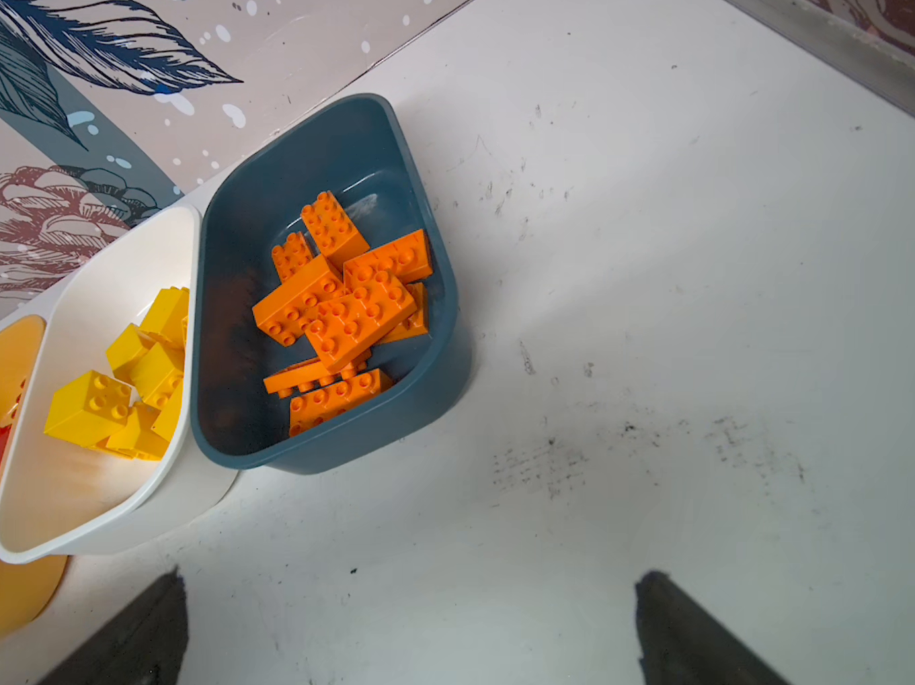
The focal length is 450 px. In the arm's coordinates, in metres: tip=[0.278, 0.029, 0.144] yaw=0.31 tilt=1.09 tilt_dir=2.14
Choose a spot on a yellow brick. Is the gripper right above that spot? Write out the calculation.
Yellow brick: pixel (88, 405)
Going straight down, the gripper lands at: (546, 626)
Gap right in the image ≈ -0.274 m
Gap up in the image ≈ 0.118 m
Image right, in the arm's axes = (cos(yaw), sin(yaw)) = (cos(0.31), sin(0.31)) = (0.952, 0.305)
Image up, in the arm's axes = (-sin(yaw), cos(yaw)) = (-0.305, 0.952)
Move = gap right × image right + gap up × image up = -0.274 × (0.952, 0.305) + 0.118 × (-0.305, 0.952) = (-0.297, 0.029) m
New position = tip + move = (0.278, 0.029) + (-0.297, 0.029) = (-0.019, 0.058) m
Length of the move = √((-0.297)² + 0.029²) = 0.298 m
Lined up (within 0.02 m)? 0.298 ≥ 0.02, so no
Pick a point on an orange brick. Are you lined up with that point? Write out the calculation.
Orange brick: pixel (312, 285)
Going straight down, the gripper lands at: (546, 626)
Gap right in the image ≈ -0.122 m
Gap up in the image ≈ 0.187 m
Image right, in the arm's axes = (cos(yaw), sin(yaw)) = (cos(0.31), sin(0.31)) = (0.952, 0.305)
Image up, in the arm's axes = (-sin(yaw), cos(yaw)) = (-0.305, 0.952)
Move = gap right × image right + gap up × image up = -0.122 × (0.952, 0.305) + 0.187 × (-0.305, 0.952) = (-0.173, 0.141) m
New position = tip + move = (0.278, 0.029) + (-0.173, 0.141) = (0.105, 0.170) m
Length of the move = √((-0.173)² + 0.141²) = 0.223 m
Lined up (within 0.02 m)? 0.223 ≥ 0.02, so no
